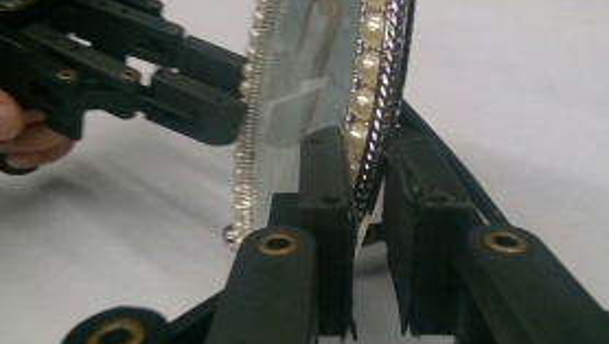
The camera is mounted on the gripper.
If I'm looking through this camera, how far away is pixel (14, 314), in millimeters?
approx. 223 mm
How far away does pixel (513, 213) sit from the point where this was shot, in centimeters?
approx. 22.1 cm
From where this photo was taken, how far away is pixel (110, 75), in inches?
approx. 7.1 in
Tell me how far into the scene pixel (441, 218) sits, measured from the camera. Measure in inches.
approx. 2.9 in
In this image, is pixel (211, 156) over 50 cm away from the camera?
no
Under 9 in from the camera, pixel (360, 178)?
yes
